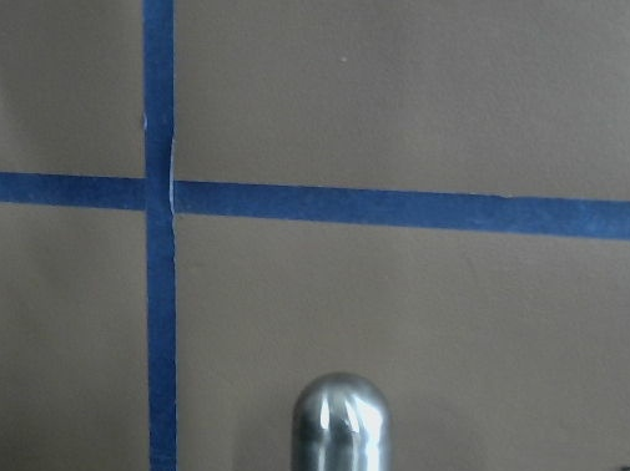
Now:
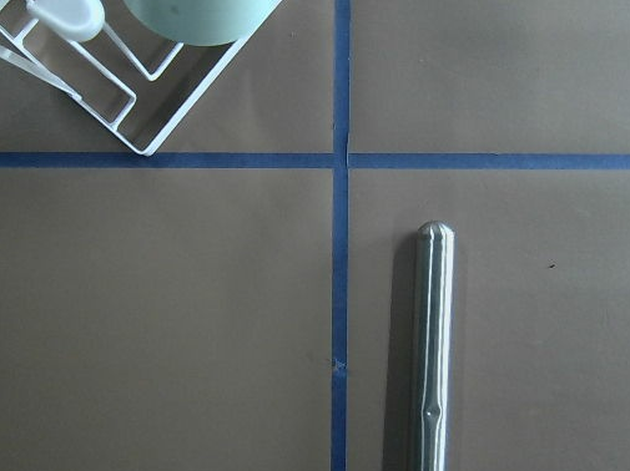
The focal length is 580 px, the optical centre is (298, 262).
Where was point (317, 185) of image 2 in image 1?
[117, 243]
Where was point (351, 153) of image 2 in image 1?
[178, 181]
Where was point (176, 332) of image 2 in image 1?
out of view
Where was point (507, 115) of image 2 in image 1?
[538, 103]
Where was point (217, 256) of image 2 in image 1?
out of view
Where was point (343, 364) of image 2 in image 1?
out of view
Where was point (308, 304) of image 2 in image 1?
[107, 467]
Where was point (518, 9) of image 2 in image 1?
out of view
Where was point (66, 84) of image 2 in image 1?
out of view
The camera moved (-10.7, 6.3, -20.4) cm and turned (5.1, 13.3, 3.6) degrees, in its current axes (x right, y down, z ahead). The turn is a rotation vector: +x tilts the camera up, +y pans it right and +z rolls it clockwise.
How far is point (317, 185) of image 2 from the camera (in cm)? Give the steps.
In image 1: (117, 243)
Lens distortion: small
With the camera's turn undone = (117, 243) rotated by (-5.1, -13.3, -3.6) degrees = (-45, 313)
Parallax in x = -45 - 317 = -362 px
Pixels from centre = -45 - 298 = -343 px
Depth = (focal length * move right - pixels from centre * move ahead) / parallax = (580 * (-10.7) - (-343) * (-20.4)) / (-362) = (-6206 - 6997.2) / (-362) = -13203.2 / (-362) = 36.5 cm
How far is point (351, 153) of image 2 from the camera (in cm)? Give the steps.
In image 1: (178, 181)
Lens distortion: small
With the camera's turn undone = (178, 181) rotated by (-5.1, -13.3, -3.6) degrees = (26, 242)
Parallax in x = 26 - 351 = -325 px
Pixels from centre = 26 - 298 = -272 px
Depth = (focal length * move right - pixels from centre * move ahead) / parallax = (580 * (-10.7) - (-272) * (-20.4)) / (-325) = (-6206 - 5548.8) / (-325) = -11754.8 / (-325) = 36.2 cm
